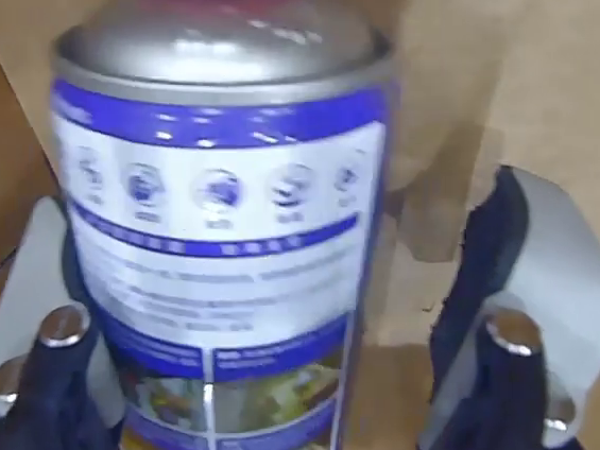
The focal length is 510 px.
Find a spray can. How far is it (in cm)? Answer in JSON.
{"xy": [219, 105], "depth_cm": 6.5}
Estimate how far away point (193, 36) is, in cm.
6.8
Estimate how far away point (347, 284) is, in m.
0.085
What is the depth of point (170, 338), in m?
0.082
